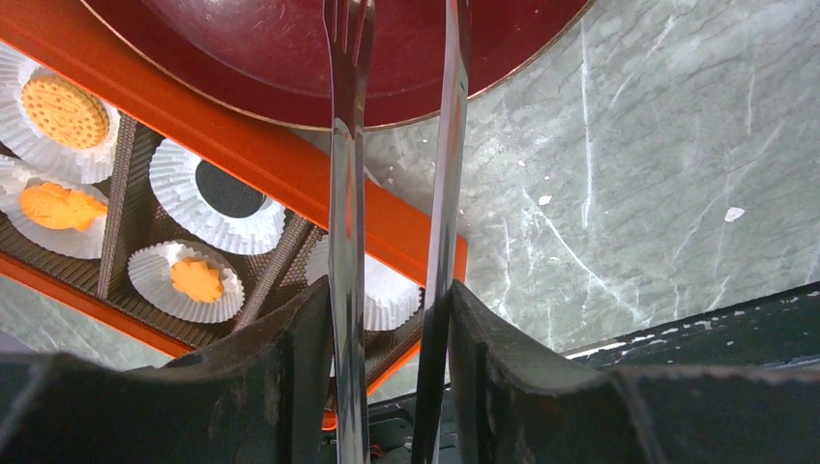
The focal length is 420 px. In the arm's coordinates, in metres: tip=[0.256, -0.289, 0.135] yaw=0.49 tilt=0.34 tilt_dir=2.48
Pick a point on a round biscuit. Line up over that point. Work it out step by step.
Round biscuit: at (64, 110)
Where the gripper would land: (429, 153)
Error right in the image ≈ -0.232 m
Error up in the image ≈ 0.017 m
Image right, in the arm's axes = (cos(yaw), sin(yaw)) = (cos(0.49), sin(0.49)) = (0.882, 0.471)
Image up, in the arm's axes = (-sin(yaw), cos(yaw)) = (-0.471, 0.882)
Move = error right * image right + error up * image up = -0.232 * (0.882, 0.471) + 0.017 * (-0.471, 0.882) = (-0.213, -0.094) m
Target = tip + move = (0.256, -0.289) + (-0.213, -0.094) = (0.043, -0.383) m
Distance to move = sqrt((-0.213)^2 + (-0.094)^2) = 0.233 m
Lined up to begin with (within 0.02 m)? 0.233 >= 0.02, so no
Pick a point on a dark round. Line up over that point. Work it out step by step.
Dark round: at (230, 189)
Where the gripper would land: (429, 153)
Error right in the image ≈ -0.128 m
Error up in the image ≈ -0.029 m
Image right, in the arm's axes = (cos(yaw), sin(yaw)) = (cos(0.49), sin(0.49)) = (0.882, 0.471)
Image up, in the arm's axes = (-sin(yaw), cos(yaw)) = (-0.471, 0.882)
Move = error right * image right + error up * image up = -0.128 * (0.882, 0.471) + (-0.029) * (-0.471, 0.882) = (-0.099, -0.086) m
Target = tip + move = (0.256, -0.289) + (-0.099, -0.086) = (0.157, -0.375) m
Distance to move = sqrt((-0.099)^2 + (-0.086)^2) = 0.131 m
Lined up to begin with (within 0.02 m)? 0.131 >= 0.02, so no
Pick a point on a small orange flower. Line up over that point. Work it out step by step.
Small orange flower: at (195, 279)
Where the gripper would land: (429, 153)
Error right in the image ≈ -0.181 m
Error up in the image ≈ -0.116 m
Image right, in the arm's axes = (cos(yaw), sin(yaw)) = (cos(0.49), sin(0.49)) = (0.882, 0.471)
Image up, in the arm's axes = (-sin(yaw), cos(yaw)) = (-0.471, 0.882)
Move = error right * image right + error up * image up = -0.181 * (0.882, 0.471) + (-0.116) * (-0.471, 0.882) = (-0.105, -0.188) m
Target = tip + move = (0.256, -0.289) + (-0.105, -0.188) = (0.151, -0.477) m
Distance to move = sqrt((-0.105)^2 + (-0.188)^2) = 0.215 m
Lined up to begin with (within 0.02 m)? 0.215 >= 0.02, so no
